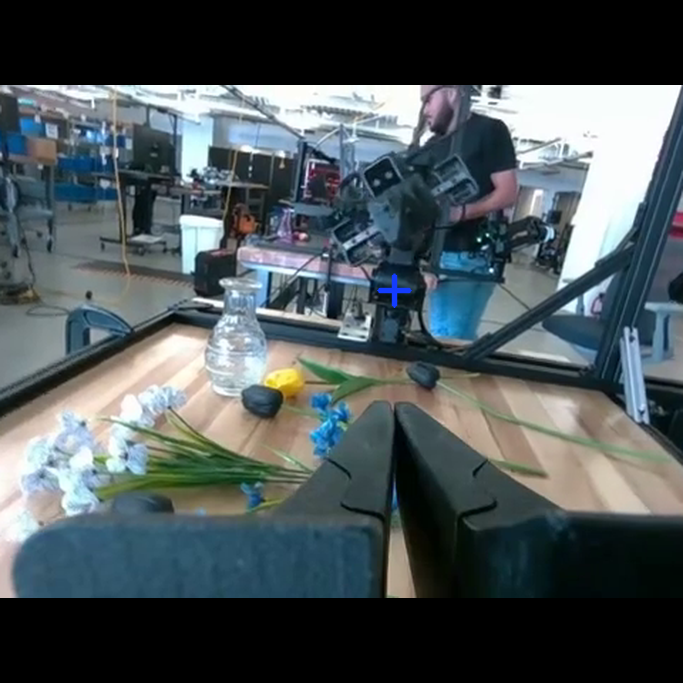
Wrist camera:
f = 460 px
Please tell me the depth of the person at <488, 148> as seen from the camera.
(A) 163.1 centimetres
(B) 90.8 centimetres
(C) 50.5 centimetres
A
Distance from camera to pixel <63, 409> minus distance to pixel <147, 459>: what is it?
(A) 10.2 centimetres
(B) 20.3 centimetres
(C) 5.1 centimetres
A
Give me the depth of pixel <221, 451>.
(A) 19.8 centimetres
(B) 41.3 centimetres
B
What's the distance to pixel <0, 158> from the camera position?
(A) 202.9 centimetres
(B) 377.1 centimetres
B
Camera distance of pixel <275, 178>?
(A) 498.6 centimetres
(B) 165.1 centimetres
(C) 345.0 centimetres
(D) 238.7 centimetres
A
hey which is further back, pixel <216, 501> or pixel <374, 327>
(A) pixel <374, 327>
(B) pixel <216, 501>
A
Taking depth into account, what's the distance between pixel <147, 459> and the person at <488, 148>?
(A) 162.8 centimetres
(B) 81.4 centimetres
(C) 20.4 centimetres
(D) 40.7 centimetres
A
